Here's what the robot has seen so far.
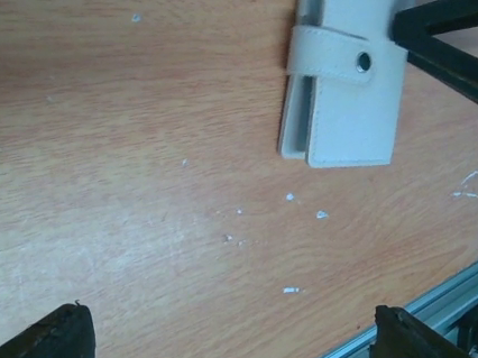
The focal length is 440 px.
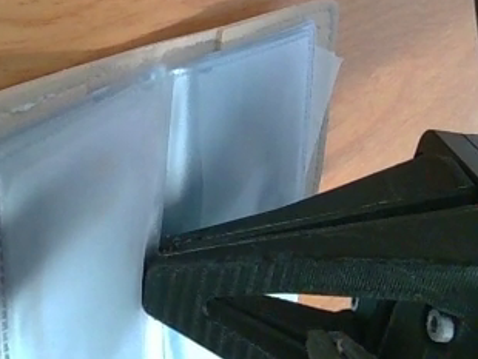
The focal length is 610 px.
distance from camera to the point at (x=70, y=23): 0.110 m
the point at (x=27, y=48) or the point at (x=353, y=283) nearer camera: the point at (x=27, y=48)
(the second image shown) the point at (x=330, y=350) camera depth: 0.094 m
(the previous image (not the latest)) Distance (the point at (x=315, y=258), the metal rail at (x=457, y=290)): 0.207 m
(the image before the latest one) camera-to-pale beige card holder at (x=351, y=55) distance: 0.212 m
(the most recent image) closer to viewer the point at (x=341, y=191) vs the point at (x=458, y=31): the point at (x=341, y=191)
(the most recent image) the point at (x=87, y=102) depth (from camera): 0.113 m
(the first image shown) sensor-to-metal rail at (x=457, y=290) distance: 0.391 m
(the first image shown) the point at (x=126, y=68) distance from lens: 0.164 m
